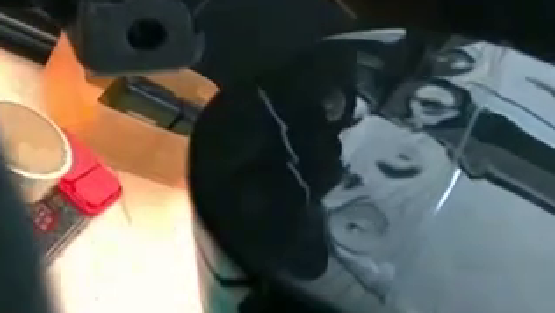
Prompt: What's the camera depth reading for point (462, 129) (centimeters)?
Response: 6.2 centimetres

Prompt: dist point (380, 55) to point (148, 174) (centimeters)?
Response: 52.1 centimetres

Prompt: distance from point (476, 11) to point (462, 129) (centimeters)?
Response: 2.9 centimetres

Prompt: What's the z-distance of point (439, 55) from the camera (centimeters)?
Response: 7.2 centimetres

Prompt: Say which is nearer to the lens: point (380, 55) or point (148, 174).
Response: point (380, 55)

